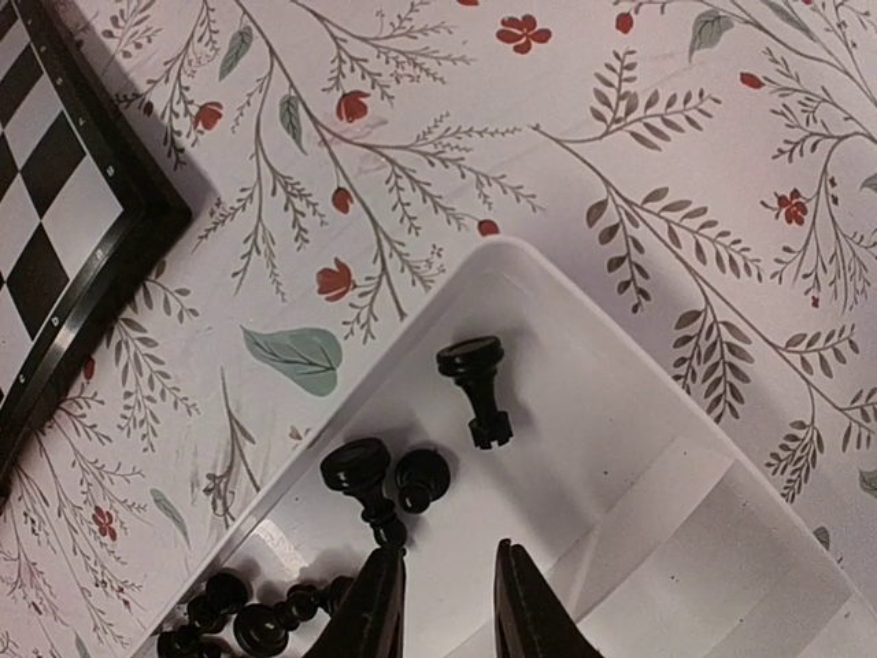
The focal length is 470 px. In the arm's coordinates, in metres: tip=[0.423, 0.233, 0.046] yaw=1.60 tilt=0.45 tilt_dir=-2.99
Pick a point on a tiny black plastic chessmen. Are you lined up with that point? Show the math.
Tiny black plastic chessmen: at (470, 362)
Where the gripper would land: (453, 506)
Offset right in the picture ~ 0.006 m
Offset up in the picture ~ 0.043 m
Picture right, in the arm's axes = (cos(yaw), sin(yaw)) = (cos(1.60), sin(1.60)) = (-0.029, 1.000)
Picture up, in the arm's axes = (-sin(yaw), cos(yaw)) = (-1.000, -0.029)
Move = offset right * picture right + offset up * picture up = 0.006 * (-0.029, 1.000) + 0.043 * (-1.000, -0.029) = (-0.043, 0.005) m
Target = tip + move = (0.423, 0.233) + (-0.043, 0.005) = (0.380, 0.238) m
Length of the move = sqrt((-0.043)**2 + 0.005**2) = 0.043 m
Lined up (within 0.02 m)? 0.043 >= 0.02, so no
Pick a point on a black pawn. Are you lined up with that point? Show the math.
Black pawn: at (421, 472)
Where the gripper would land: (453, 506)
Offset right in the picture ~ -0.009 m
Offset up in the picture ~ 0.012 m
Picture right, in the arm's axes = (cos(yaw), sin(yaw)) = (cos(1.60), sin(1.60)) = (-0.029, 1.000)
Picture up, in the arm's axes = (-sin(yaw), cos(yaw)) = (-1.000, -0.029)
Move = offset right * picture right + offset up * picture up = -0.009 * (-0.029, 1.000) + 0.012 * (-1.000, -0.029) = (-0.012, -0.009) m
Target = tip + move = (0.423, 0.233) + (-0.012, -0.009) = (0.411, 0.224) m
Length of the move = sqrt((-0.012)**2 + (-0.009)**2) = 0.015 m
Lined up (within 0.02 m)? 0.015 < 0.02, so yes
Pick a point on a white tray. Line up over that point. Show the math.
White tray: at (707, 524)
Where the gripper would land: (453, 506)
Offset right in the picture ~ 0.082 m
Offset up in the picture ~ -0.013 m
Picture right, in the arm's axes = (cos(yaw), sin(yaw)) = (cos(1.60), sin(1.60)) = (-0.029, 1.000)
Picture up, in the arm's axes = (-sin(yaw), cos(yaw)) = (-1.000, -0.029)
Move = offset right * picture right + offset up * picture up = 0.082 * (-0.029, 1.000) + (-0.013) * (-1.000, -0.029) = (0.011, 0.082) m
Target = tip + move = (0.423, 0.233) + (0.011, 0.082) = (0.434, 0.315) m
Length of the move = sqrt(0.011**2 + 0.082**2) = 0.083 m
Lined up before the move (within 0.02 m)? 0.083 >= 0.02, so no
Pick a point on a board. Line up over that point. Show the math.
Board: at (92, 213)
Where the gripper would land: (453, 506)
Offset right in the picture ~ -0.116 m
Offset up in the picture ~ 0.092 m
Picture right, in the arm's axes = (cos(yaw), sin(yaw)) = (cos(1.60), sin(1.60)) = (-0.029, 1.000)
Picture up, in the arm's axes = (-sin(yaw), cos(yaw)) = (-1.000, -0.029)
Move = offset right * picture right + offset up * picture up = -0.116 * (-0.029, 1.000) + 0.092 * (-1.000, -0.029) = (-0.089, -0.119) m
Target = tip + move = (0.423, 0.233) + (-0.089, -0.119) = (0.334, 0.114) m
Length of the move = sqrt((-0.089)**2 + (-0.119)**2) = 0.149 m
Lined up before the move (within 0.02 m)? 0.149 >= 0.02, so no
